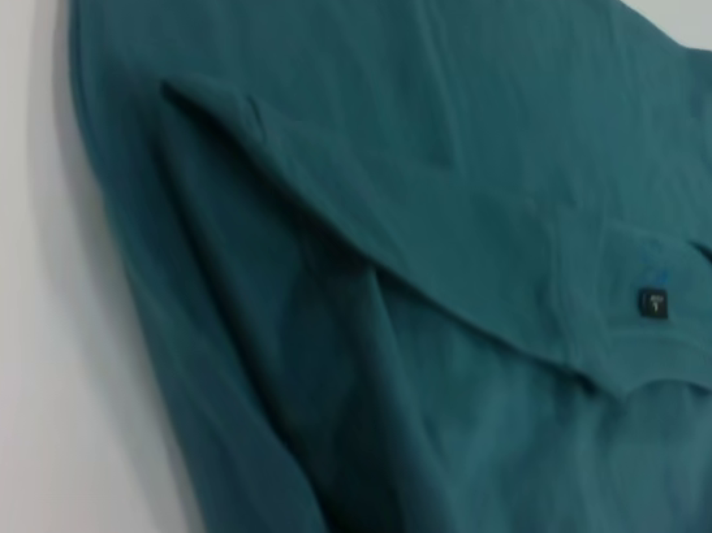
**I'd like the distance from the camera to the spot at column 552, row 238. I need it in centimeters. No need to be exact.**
33cm

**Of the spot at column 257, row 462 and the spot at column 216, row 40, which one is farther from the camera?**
The spot at column 216, row 40

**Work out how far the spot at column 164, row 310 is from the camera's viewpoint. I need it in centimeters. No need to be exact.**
20cm

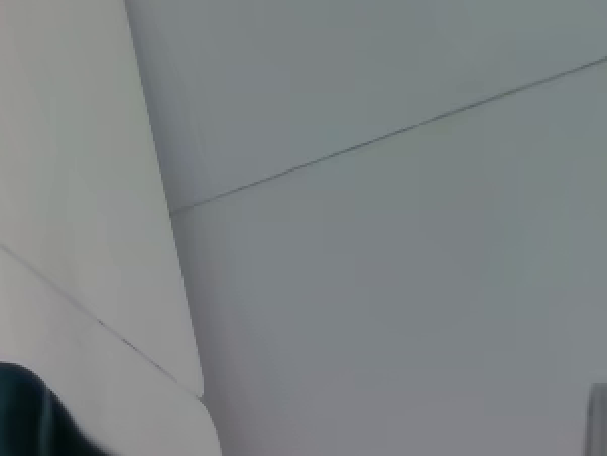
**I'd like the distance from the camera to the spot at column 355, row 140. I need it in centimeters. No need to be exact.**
105cm

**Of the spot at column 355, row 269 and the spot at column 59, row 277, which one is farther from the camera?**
The spot at column 355, row 269

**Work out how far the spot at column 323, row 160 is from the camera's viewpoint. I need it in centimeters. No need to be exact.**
105cm

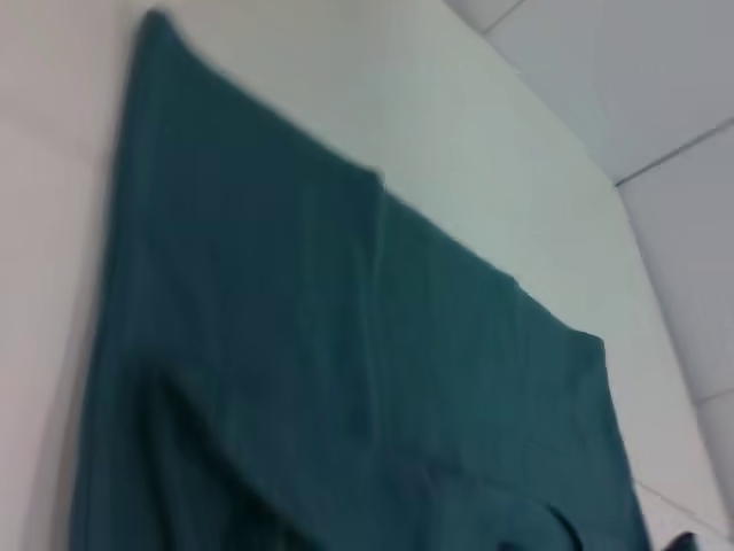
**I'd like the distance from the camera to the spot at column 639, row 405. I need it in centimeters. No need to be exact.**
74cm

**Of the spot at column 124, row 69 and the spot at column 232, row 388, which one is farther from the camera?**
The spot at column 124, row 69

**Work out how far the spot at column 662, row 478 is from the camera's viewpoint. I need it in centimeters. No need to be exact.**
70cm

